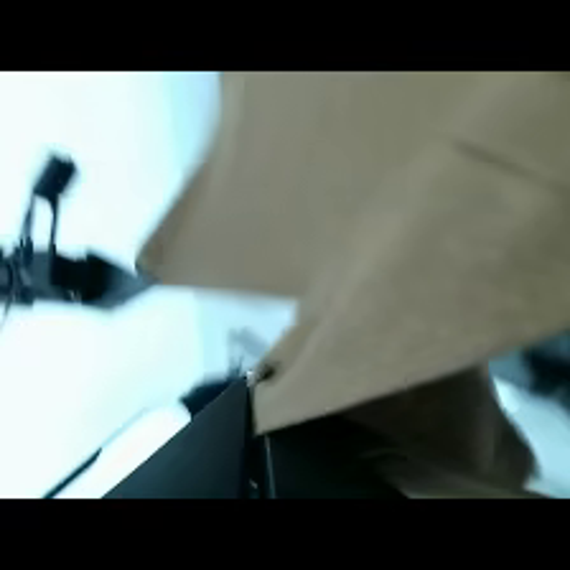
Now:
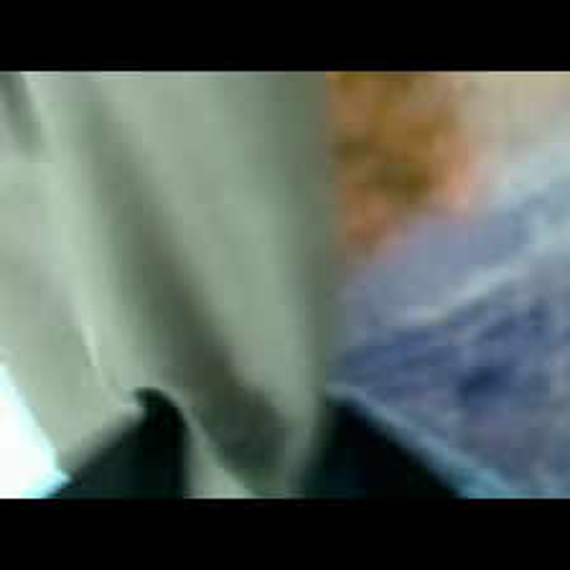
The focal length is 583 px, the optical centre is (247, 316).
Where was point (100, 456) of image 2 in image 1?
on the gripper
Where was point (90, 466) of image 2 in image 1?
on the gripper
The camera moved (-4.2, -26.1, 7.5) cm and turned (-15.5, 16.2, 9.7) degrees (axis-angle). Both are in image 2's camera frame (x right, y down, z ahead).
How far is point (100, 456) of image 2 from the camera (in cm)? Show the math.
Match in image 1: it moves with the camera, so can't triangulate
Depth ≈ 13.9 cm
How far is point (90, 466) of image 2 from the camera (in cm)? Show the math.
Match in image 1: it moves with the camera, so can't triangulate
Depth ≈ 13.3 cm
